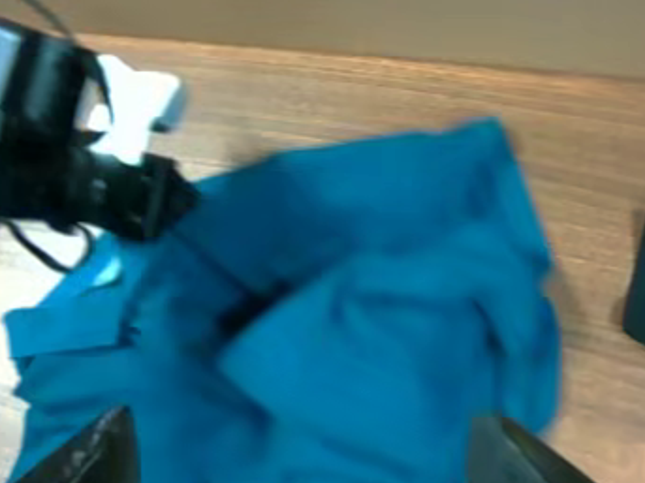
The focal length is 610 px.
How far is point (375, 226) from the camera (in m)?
0.50
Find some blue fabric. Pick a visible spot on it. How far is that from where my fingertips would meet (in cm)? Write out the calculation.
Where the fingertips would meet: at (314, 436), depth ≈ 9.5 cm
Blue fabric: at (303, 335), depth ≈ 44.9 cm
Ahead = object depth − fingertip depth = 44.9 − 9.5 = 35.4 cm
Right of the fingertips ≈ -0.8 cm
Down from the fingertips ≈ 5.5 cm
Total distance = √(ahead² + right² + down²) = √(35.4² + (-0.8)² + 5.5²) = 35.8 cm
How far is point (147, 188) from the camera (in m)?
0.46
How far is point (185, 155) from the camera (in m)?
0.59
